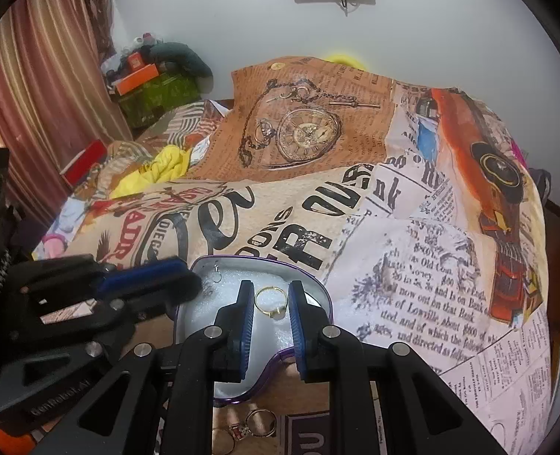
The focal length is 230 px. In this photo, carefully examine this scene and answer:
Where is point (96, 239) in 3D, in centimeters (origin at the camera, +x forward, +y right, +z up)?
(23.7, -24.9, -1.5)

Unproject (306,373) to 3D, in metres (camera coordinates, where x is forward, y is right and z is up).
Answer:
(0.065, 0.010, -0.049)

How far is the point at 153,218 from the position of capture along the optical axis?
0.749 ft

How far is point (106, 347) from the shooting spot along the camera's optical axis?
58mm

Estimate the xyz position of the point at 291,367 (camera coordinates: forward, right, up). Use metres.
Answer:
(0.130, 0.009, -0.092)

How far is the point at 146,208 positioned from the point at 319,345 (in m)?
0.268

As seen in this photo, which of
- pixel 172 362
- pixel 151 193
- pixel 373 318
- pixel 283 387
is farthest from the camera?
pixel 151 193

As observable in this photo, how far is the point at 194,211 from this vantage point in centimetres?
23.4

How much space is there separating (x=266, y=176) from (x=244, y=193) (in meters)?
0.144

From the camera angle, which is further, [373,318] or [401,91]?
[401,91]

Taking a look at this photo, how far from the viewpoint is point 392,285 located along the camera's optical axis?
15.4 cm

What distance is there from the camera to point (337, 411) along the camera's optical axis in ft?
0.145

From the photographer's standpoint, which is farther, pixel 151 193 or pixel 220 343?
pixel 151 193

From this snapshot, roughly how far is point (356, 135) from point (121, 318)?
388 millimetres

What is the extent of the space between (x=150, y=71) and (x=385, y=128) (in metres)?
1.390

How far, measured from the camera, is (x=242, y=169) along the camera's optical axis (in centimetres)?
43.3

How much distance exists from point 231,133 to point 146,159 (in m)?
0.444

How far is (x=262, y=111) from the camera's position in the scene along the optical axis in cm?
43.2

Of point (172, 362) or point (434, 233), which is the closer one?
point (172, 362)

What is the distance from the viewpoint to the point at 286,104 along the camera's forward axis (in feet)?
1.395

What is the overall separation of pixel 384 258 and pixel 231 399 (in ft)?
0.482

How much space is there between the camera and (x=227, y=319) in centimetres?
8.4

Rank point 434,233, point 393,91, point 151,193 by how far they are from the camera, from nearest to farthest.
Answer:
point 434,233, point 151,193, point 393,91
